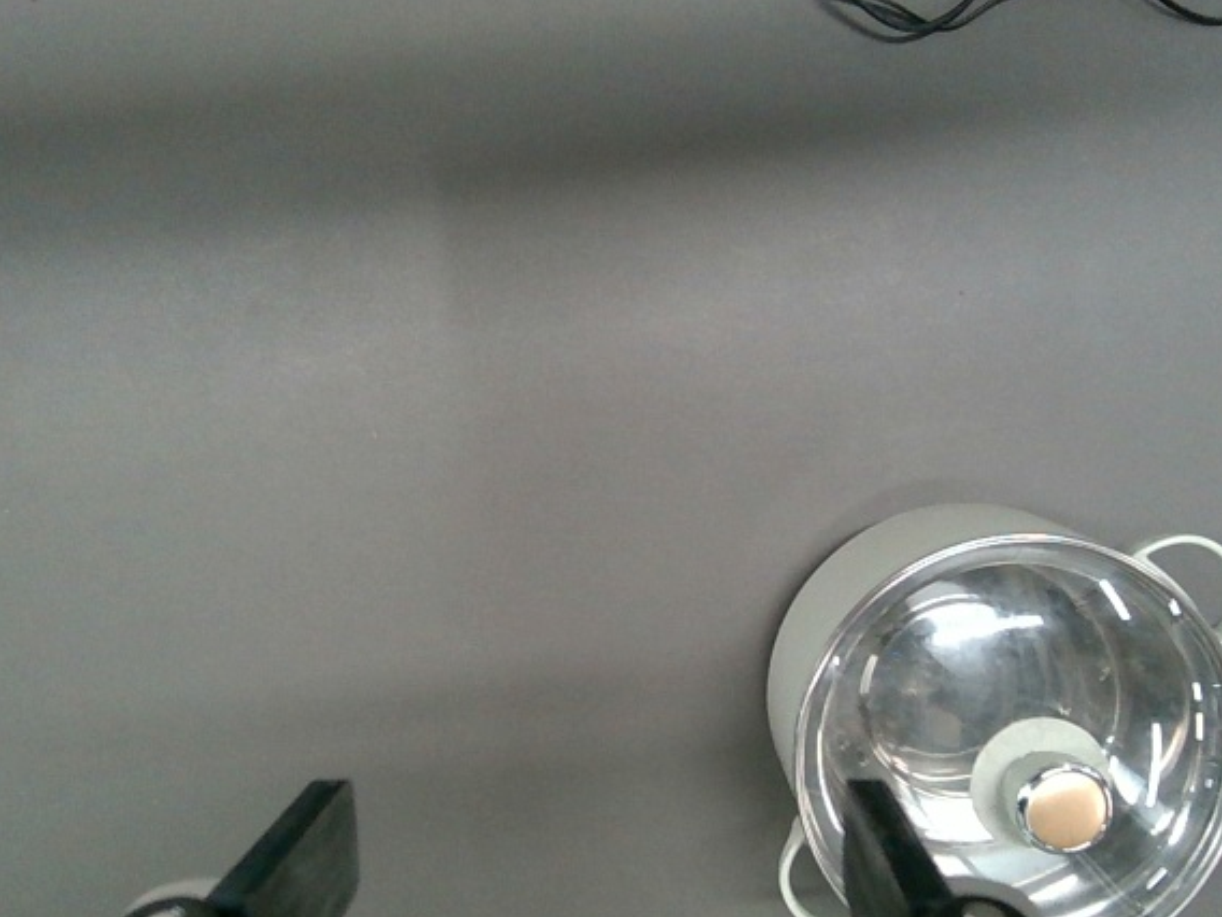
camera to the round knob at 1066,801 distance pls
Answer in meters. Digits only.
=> 0.385
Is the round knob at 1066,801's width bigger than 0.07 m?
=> no
